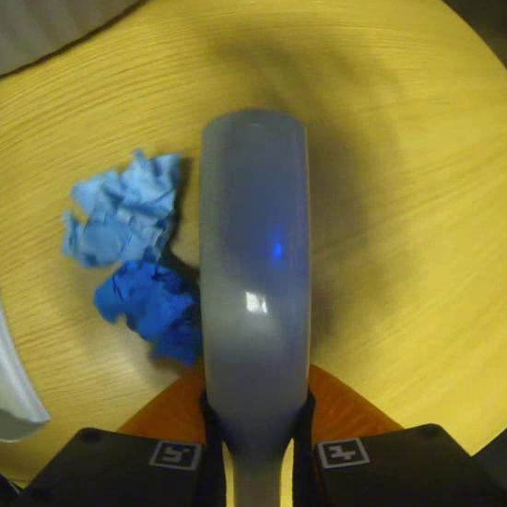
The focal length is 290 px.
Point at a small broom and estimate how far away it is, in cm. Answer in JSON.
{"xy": [255, 256], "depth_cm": 8.5}
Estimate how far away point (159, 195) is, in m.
0.113
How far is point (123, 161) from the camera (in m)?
0.127
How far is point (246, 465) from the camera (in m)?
0.093
